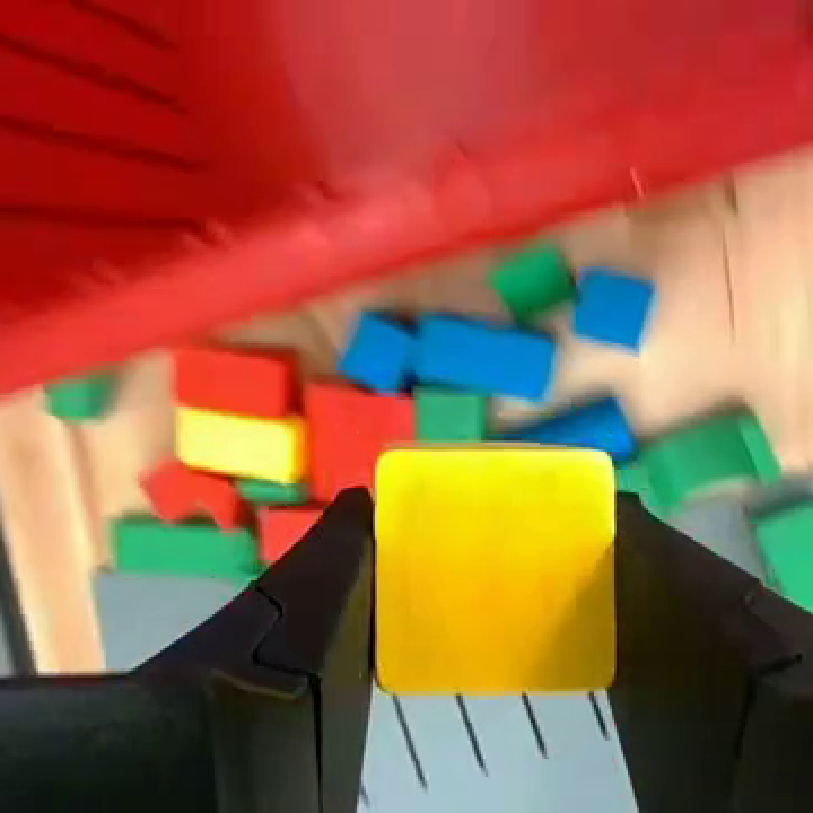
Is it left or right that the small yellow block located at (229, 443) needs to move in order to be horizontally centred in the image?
Right.
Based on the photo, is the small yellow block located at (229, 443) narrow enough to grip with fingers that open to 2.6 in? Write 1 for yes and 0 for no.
1
